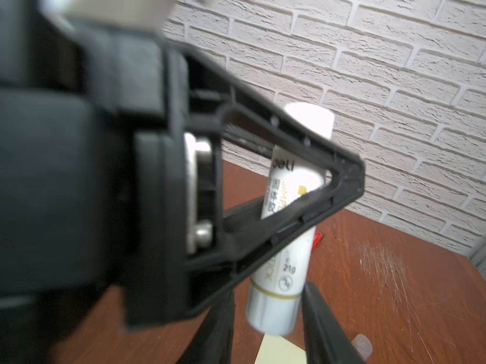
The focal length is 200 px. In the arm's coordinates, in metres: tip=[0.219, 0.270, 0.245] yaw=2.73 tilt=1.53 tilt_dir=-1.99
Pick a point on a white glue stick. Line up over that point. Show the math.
White glue stick: pixel (278, 278)
Going straight down, the gripper lands at: (265, 294)
Error right in the picture ≈ 0.001 m
Error up in the picture ≈ -0.006 m, after correcting for the viewing angle (in raw pixels, the point is above the landing spot)
Picture right, in the arm's axes = (cos(yaw), sin(yaw)) = (cos(2.73), sin(2.73)) = (-0.916, 0.400)
Picture up, in the arm's axes = (-sin(yaw), cos(yaw)) = (-0.400, -0.916)
Move = error right × picture right + error up × picture up = 0.001 × (-0.916, 0.400) + (-0.006) × (-0.400, -0.916) = (0.001, 0.006) m
New position = tip + move = (0.219, 0.270) + (0.001, 0.006) = (0.220, 0.276) m
Distance to move = √(0.001² + 0.006²) = 0.006 m
Lined up already (within 0.02 m)? 0.006 < 0.02, so yes
